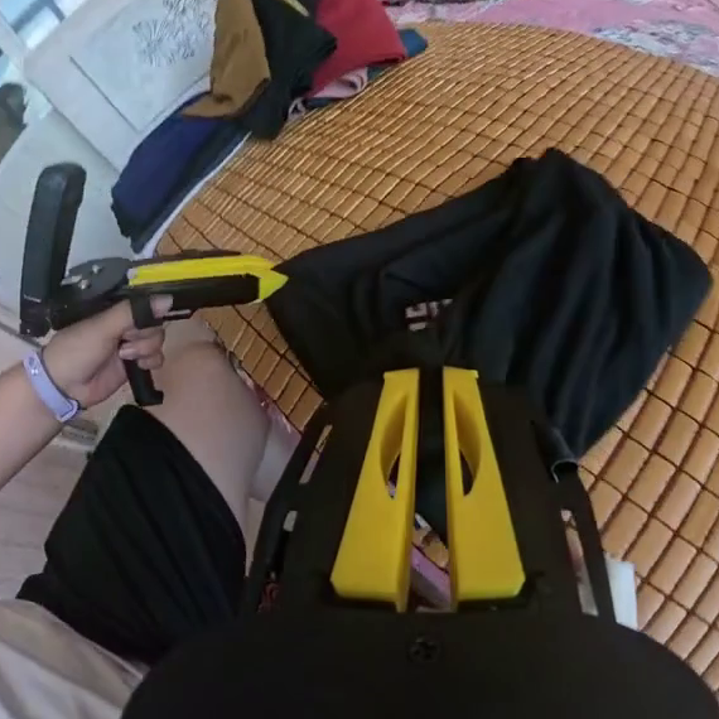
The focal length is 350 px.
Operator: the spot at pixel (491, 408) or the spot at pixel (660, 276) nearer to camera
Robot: Of the spot at pixel (660, 276) and the spot at pixel (491, 408), the one nearer the lens is the spot at pixel (491, 408).
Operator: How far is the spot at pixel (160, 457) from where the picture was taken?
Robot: The range from the camera to the spot at pixel (160, 457) is 30.5 cm.
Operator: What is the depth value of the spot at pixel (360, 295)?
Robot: In camera coordinates, the spot at pixel (360, 295) has a depth of 28.6 cm.
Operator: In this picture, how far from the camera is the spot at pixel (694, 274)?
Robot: The z-distance from the camera to the spot at pixel (694, 274) is 18.1 cm.
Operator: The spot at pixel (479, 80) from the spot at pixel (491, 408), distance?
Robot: In the real scene, the spot at pixel (479, 80) and the spot at pixel (491, 408) are separated by 56.9 cm, point to point.
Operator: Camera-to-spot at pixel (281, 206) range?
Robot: The spot at pixel (281, 206) has a depth from the camera of 45.7 cm.
